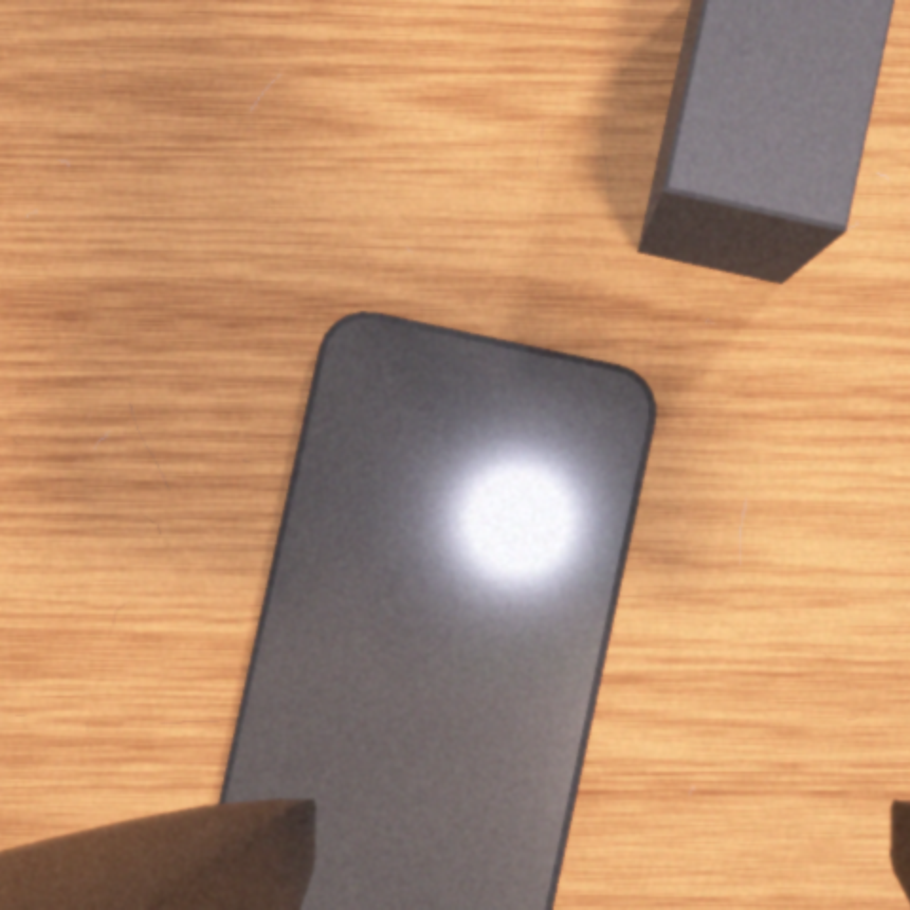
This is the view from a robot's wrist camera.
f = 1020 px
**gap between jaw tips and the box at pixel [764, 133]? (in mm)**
119 mm

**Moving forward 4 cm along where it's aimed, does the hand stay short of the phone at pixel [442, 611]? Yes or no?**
Yes

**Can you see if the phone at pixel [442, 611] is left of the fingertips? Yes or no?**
Yes

